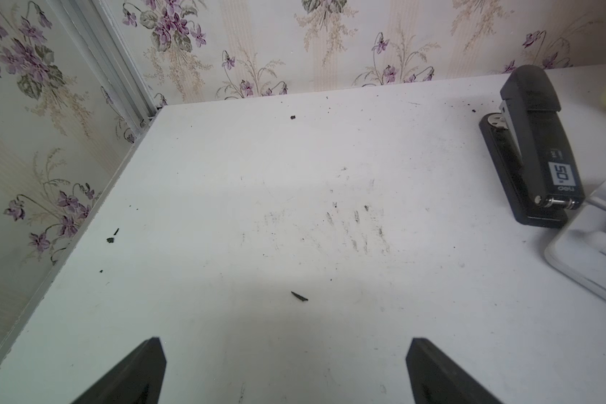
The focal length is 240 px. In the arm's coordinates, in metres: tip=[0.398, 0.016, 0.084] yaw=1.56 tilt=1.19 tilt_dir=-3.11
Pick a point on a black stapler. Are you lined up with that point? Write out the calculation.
Black stapler: pixel (536, 150)
Spot straight below the gripper: (305, 384)
Gap right in the picture: about 0.195 m
Gap up in the picture: about 0.141 m
Picture right, in the arm's axes = (cos(yaw), sin(yaw)) = (cos(1.56), sin(1.56)) = (0.011, 1.000)
Picture up, in the arm's axes = (-sin(yaw), cos(yaw)) = (-1.000, 0.011)
Move = gap right * picture right + gap up * picture up = 0.195 * (0.011, 1.000) + 0.141 * (-1.000, 0.011) = (-0.139, 0.197) m
Target = tip + move = (0.398, 0.016) + (-0.139, 0.197) = (0.259, 0.213) m
Distance to move = sqrt((-0.139)^2 + 0.197^2) = 0.241 m
Lined up (within 0.02 m)? 0.241 >= 0.02, so no
